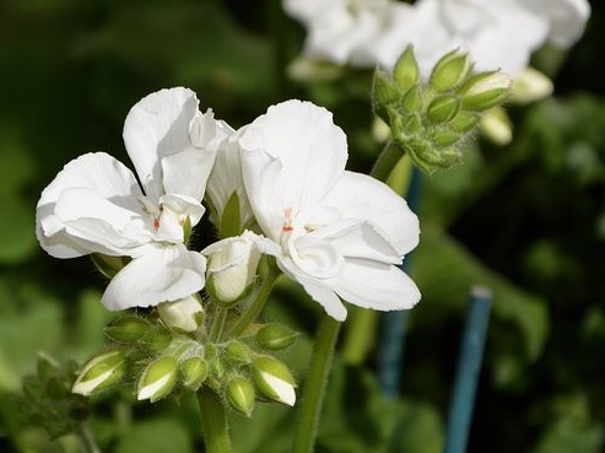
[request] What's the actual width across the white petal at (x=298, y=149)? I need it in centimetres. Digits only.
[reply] 2.0
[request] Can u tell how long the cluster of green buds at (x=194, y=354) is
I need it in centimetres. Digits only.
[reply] 4.6
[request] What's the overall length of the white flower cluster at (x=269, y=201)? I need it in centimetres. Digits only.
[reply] 8.0
